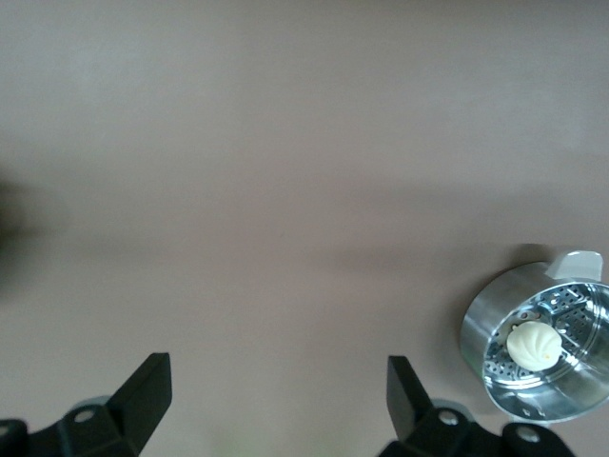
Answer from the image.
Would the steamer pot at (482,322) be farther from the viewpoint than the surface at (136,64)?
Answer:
Yes
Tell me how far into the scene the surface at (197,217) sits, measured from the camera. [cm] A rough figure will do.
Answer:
The surface at (197,217) sits about 53 cm away.
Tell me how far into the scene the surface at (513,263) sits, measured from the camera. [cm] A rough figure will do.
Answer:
That's 58 cm.
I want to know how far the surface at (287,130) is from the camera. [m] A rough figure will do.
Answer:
0.50 m, roughly.
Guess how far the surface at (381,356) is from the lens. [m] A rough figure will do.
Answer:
I'd say 0.61 m.
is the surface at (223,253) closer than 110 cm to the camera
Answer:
Yes
